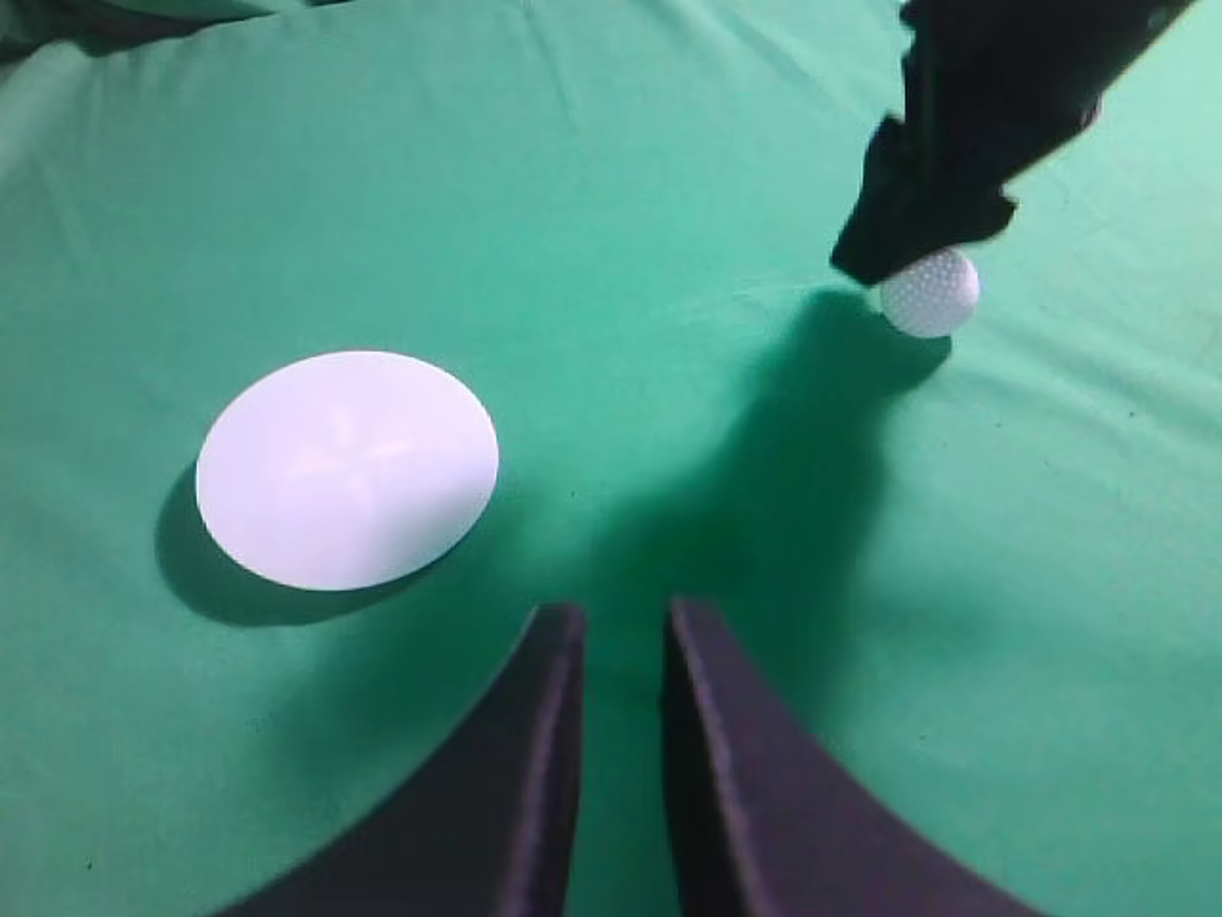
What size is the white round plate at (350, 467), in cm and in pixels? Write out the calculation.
True size ~ 11.8 cm
Opposite edges: (197, 470), (497, 470)
Apparent size = 497 - 197 = 300 px
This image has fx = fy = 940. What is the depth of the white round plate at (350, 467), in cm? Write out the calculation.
Distance = focal length * true size / apparent size = 940 * 11.8 / 300 = 37.0 cm
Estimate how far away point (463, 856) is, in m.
0.07
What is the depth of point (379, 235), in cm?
48.1
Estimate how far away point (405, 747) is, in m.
0.32
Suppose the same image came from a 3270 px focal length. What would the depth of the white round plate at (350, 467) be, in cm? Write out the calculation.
Distance = focal length * true size / apparent size = 3270 * 11.8 / 300 = 128.6 cm
